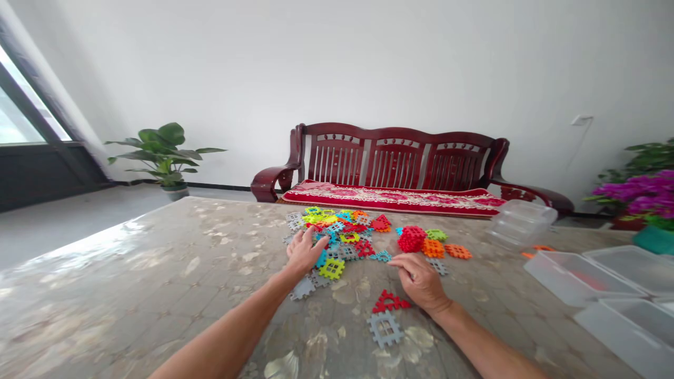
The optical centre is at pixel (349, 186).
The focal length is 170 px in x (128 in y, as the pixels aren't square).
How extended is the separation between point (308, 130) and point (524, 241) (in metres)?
1.462

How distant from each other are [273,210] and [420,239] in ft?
1.720

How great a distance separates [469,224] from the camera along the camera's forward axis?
0.659 meters

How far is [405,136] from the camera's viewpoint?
134.2 centimetres

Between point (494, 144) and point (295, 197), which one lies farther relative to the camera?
point (494, 144)

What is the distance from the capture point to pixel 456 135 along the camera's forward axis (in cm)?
132.6

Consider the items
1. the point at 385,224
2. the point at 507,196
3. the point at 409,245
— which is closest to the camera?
the point at 409,245

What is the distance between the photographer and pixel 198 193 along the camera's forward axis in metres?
1.632

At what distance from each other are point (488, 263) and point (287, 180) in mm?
1206

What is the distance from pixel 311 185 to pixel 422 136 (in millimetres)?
1038

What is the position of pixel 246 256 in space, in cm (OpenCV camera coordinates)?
(-26.2, 23.4, 42.0)

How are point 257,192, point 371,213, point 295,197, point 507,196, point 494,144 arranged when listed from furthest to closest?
point 494,144
point 507,196
point 295,197
point 257,192
point 371,213

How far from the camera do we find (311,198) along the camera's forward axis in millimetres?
1023

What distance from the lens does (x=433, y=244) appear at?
1.570 ft

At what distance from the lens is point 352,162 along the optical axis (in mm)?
1411

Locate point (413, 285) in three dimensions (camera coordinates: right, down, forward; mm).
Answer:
(121, 248, 317)

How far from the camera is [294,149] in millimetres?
1353

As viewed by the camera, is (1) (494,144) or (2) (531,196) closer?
(2) (531,196)

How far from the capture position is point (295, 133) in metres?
1.296

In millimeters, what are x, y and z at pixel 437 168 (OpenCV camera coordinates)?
(748, -209, 1411)

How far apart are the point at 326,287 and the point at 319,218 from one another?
11.00 inches

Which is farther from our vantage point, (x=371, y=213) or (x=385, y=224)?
(x=371, y=213)

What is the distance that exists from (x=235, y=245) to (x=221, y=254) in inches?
1.52
